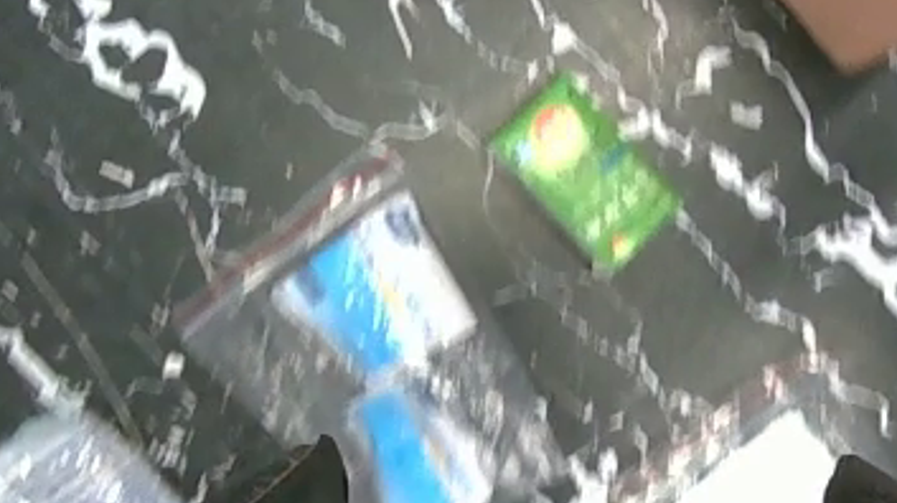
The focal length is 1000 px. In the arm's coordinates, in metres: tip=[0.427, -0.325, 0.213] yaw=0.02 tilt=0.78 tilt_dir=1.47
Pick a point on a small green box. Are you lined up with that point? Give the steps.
Small green box: at (570, 156)
Where the gripper would land if lowered straight down: (516, 331)
Gap right in the image ≈ 0.016 m
Gap up in the image ≈ 0.058 m
Image right, in the arm's axes = (cos(yaw), sin(yaw)) = (cos(0.02), sin(0.02)) = (1.000, 0.020)
Image up, in the arm's axes = (-sin(yaw), cos(yaw)) = (-0.020, 1.000)
Move = gap right × image right + gap up × image up = 0.016 × (1.000, 0.020) + 0.058 × (-0.020, 1.000) = (0.015, 0.058) m
Target = tip + move = (0.427, -0.325) + (0.015, 0.058) = (0.442, -0.267) m
Length of the move = √(0.015² + 0.058²) = 0.060 m
Lined up (within 0.02 m)? 0.060 ≥ 0.02, so no
